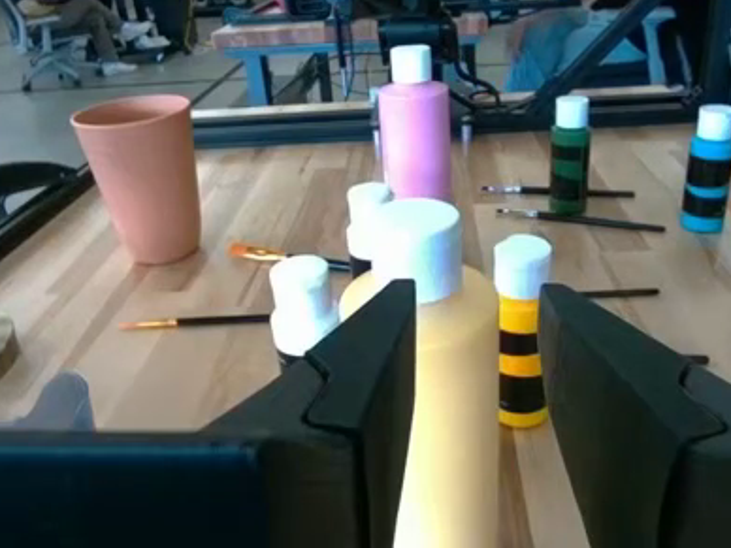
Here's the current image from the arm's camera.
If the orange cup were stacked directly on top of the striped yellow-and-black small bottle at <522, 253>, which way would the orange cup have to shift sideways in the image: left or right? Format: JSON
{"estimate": "right"}

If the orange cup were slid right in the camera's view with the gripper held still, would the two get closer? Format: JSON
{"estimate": "yes"}

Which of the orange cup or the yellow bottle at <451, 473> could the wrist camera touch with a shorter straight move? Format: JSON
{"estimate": "the yellow bottle"}

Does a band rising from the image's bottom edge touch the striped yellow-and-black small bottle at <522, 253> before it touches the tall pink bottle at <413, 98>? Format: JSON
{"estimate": "yes"}

